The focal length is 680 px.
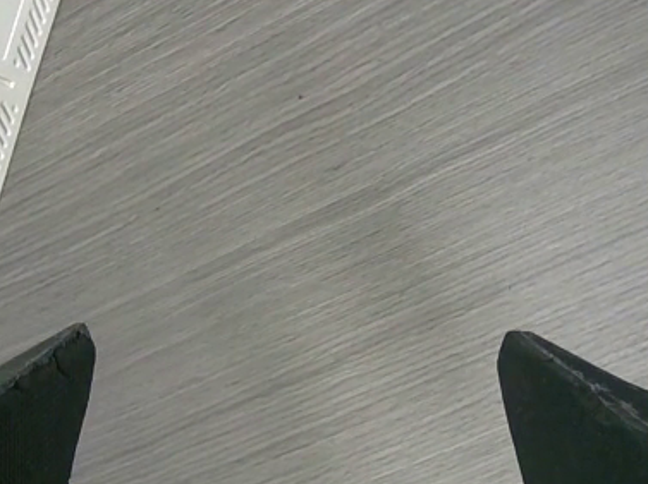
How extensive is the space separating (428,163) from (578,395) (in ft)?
0.717

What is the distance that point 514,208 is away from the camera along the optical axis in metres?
0.309

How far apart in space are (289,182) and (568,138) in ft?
0.427

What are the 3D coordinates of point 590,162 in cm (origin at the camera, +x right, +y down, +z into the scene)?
(11.9, -3.6, 30.3)

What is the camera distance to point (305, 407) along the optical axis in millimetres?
324

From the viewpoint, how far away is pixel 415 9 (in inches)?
12.60

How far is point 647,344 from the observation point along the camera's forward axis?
0.296m

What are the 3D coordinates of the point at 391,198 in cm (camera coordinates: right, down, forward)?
(3.2, -2.1, 31.9)

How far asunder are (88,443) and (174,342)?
0.072 metres

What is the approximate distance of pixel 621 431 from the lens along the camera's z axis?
0.093m

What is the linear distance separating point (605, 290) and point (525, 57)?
11.2 cm

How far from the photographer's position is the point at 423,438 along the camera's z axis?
313 mm

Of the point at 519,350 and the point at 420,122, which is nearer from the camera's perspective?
the point at 519,350

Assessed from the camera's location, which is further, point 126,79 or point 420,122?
point 126,79

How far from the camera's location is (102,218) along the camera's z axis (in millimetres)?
347

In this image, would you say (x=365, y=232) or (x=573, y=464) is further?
(x=365, y=232)

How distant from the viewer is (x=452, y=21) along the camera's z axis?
0.316 metres

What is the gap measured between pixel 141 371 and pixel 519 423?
24.6 centimetres

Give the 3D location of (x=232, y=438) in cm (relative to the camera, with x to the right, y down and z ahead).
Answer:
(-4.5, 9.7, 33.1)

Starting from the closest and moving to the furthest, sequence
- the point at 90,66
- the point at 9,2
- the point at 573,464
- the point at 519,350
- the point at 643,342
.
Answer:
the point at 573,464 < the point at 519,350 < the point at 643,342 < the point at 9,2 < the point at 90,66

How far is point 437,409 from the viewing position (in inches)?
12.30

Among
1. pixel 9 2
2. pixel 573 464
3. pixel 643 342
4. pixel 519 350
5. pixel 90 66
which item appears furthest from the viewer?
pixel 90 66

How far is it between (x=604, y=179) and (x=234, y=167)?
6.79 inches
